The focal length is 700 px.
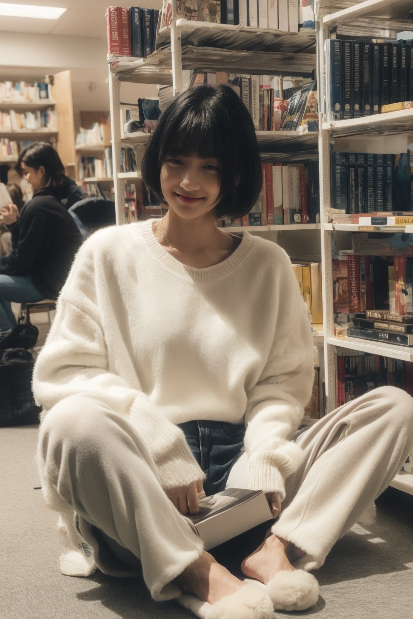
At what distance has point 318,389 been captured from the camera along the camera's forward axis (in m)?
2.48

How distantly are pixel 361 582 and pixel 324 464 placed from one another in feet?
0.90

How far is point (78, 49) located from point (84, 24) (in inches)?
20.2

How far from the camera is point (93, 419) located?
1293 mm

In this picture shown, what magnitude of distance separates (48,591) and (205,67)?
201 cm

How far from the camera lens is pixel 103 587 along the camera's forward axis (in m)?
1.54

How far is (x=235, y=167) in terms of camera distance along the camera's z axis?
5.24ft

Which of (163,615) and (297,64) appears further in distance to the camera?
(297,64)

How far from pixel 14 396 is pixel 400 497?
1.74m

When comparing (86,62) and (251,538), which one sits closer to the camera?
(251,538)

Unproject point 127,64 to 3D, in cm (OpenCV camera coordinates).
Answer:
(-35, -109, 310)

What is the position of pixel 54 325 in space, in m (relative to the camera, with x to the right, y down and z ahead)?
(-0.34, 0.04, 1.56)

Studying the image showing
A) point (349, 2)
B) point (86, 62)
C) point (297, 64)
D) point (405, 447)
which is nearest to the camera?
point (405, 447)

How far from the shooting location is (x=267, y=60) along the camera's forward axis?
2715mm

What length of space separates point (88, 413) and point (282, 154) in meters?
1.76

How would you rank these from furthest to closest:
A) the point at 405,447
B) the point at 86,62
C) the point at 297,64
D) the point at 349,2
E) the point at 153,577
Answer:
the point at 86,62, the point at 297,64, the point at 349,2, the point at 405,447, the point at 153,577

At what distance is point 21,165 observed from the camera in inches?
150

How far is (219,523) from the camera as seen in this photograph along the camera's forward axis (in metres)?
1.40

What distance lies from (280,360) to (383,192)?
2.58 ft

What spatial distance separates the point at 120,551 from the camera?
4.71 ft

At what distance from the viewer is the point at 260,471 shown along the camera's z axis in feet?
4.80

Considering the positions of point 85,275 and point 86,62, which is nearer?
point 85,275

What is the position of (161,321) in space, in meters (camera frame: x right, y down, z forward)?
(-0.10, 0.03, 1.58)
